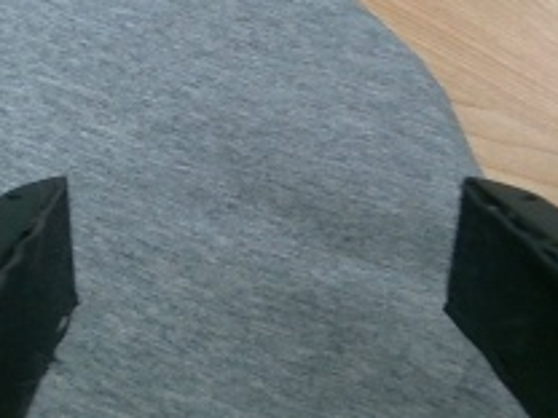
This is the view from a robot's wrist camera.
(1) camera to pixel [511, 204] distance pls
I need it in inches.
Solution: Looks like 3.5 in.
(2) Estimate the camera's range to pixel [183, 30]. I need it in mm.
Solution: Estimated at 157 mm.
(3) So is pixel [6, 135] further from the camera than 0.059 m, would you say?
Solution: yes
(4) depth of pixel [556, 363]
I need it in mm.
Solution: Maybe 76 mm.
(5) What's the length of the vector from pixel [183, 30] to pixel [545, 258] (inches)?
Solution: Approximately 4.4 in.
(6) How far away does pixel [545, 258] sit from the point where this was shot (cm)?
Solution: Approximately 7.8 cm.
